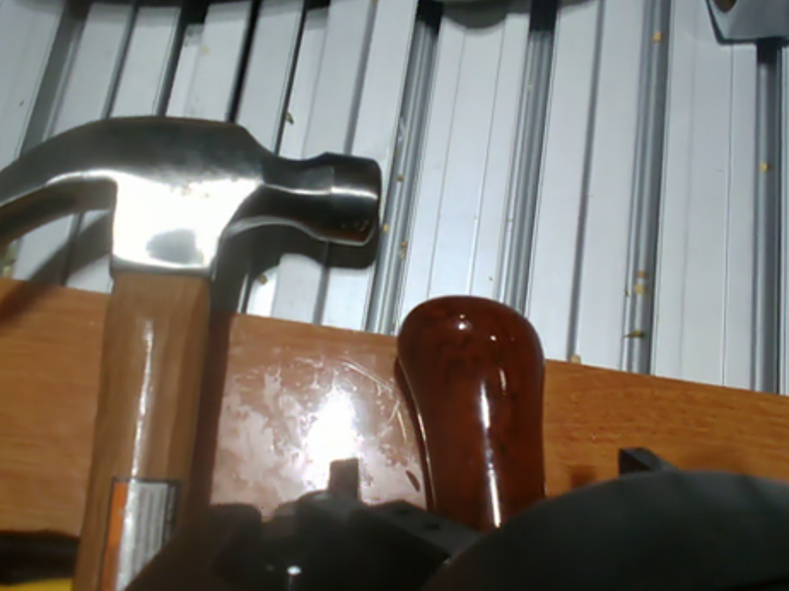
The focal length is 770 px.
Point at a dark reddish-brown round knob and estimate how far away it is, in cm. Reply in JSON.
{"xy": [470, 357], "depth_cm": 21.5}
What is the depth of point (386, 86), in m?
0.30
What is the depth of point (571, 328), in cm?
27.5
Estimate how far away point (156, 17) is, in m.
0.31
